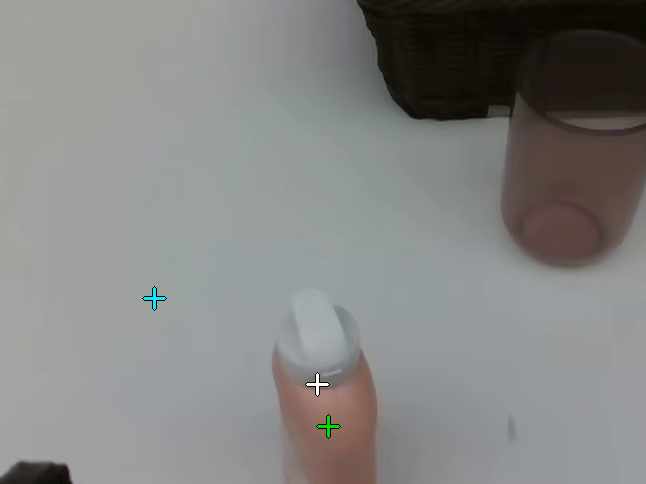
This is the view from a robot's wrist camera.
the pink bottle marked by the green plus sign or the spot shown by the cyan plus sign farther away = spot shown by the cyan plus sign
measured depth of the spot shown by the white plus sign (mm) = 313
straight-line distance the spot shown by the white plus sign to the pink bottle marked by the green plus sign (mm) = 16
